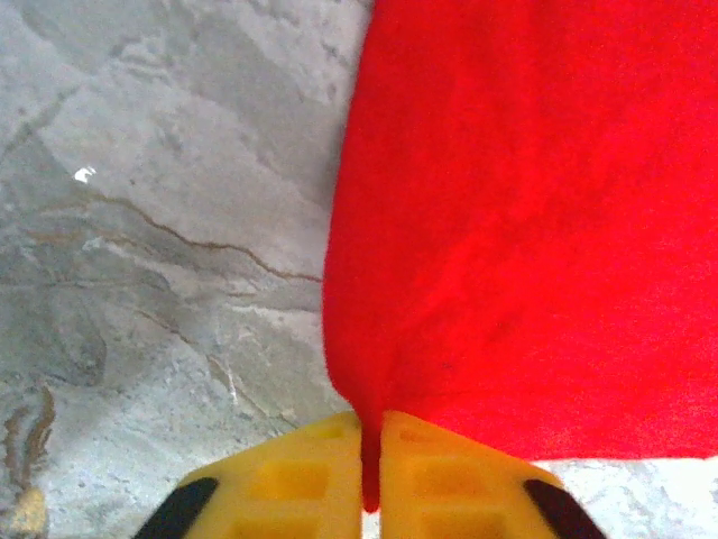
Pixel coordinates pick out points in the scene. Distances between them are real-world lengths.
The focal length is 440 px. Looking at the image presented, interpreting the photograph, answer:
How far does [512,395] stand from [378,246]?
5.0cm

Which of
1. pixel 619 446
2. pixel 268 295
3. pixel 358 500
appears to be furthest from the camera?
pixel 619 446

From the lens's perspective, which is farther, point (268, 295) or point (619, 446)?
point (619, 446)

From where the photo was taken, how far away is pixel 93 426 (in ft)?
0.28

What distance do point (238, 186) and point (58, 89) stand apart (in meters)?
0.03

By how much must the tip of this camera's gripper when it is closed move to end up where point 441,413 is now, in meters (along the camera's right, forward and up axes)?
(0.016, 0.007, 0.003)

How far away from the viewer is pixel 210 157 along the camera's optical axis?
0.07 meters

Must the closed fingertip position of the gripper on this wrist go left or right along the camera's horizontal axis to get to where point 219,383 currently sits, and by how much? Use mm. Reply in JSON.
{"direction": "left", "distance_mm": 30}

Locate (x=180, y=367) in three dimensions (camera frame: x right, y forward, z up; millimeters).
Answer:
(-35, 83, -19)

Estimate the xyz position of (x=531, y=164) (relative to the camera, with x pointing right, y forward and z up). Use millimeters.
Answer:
(30, 78, 19)

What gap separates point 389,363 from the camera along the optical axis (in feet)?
0.30

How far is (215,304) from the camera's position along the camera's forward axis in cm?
7.9

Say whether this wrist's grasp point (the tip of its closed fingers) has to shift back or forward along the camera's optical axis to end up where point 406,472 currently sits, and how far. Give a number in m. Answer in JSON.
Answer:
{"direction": "back", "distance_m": 0.027}

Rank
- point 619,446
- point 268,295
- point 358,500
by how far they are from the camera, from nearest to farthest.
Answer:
point 358,500 < point 268,295 < point 619,446

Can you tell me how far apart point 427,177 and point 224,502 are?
0.06m

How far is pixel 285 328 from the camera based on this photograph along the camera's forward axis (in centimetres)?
8.4

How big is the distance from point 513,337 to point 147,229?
0.07m

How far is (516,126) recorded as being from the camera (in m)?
0.07

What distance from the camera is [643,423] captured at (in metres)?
0.11

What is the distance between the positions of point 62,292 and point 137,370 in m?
0.02

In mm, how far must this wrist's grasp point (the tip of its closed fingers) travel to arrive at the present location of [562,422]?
50

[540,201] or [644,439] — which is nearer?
[540,201]

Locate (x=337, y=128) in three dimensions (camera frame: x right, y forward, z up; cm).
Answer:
(-0.4, 7.0, 2.3)

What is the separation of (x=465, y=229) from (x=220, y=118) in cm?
4.6

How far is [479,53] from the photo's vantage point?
69mm

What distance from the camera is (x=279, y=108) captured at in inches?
2.64

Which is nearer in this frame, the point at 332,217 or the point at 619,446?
the point at 332,217
